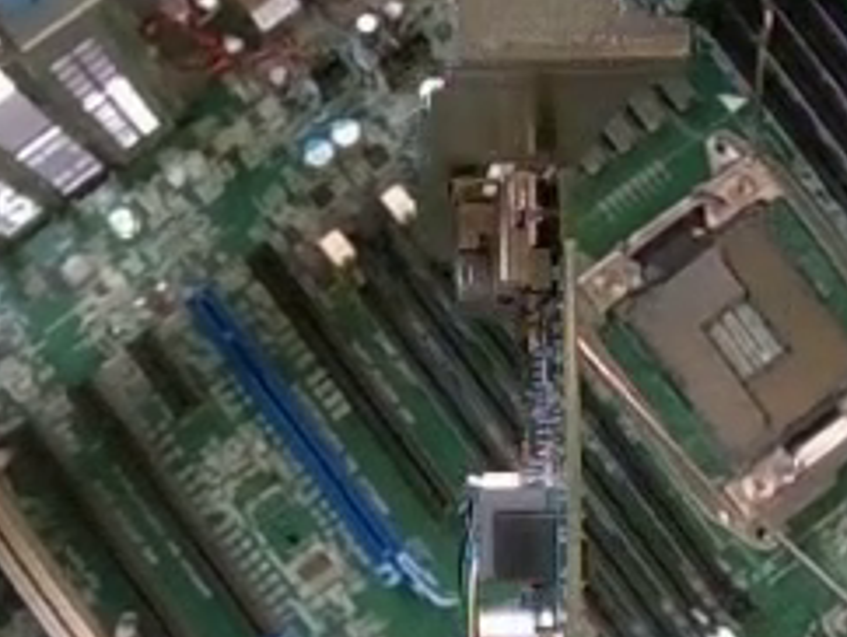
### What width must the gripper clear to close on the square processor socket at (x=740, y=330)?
47 millimeters

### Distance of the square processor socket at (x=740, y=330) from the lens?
386 millimeters

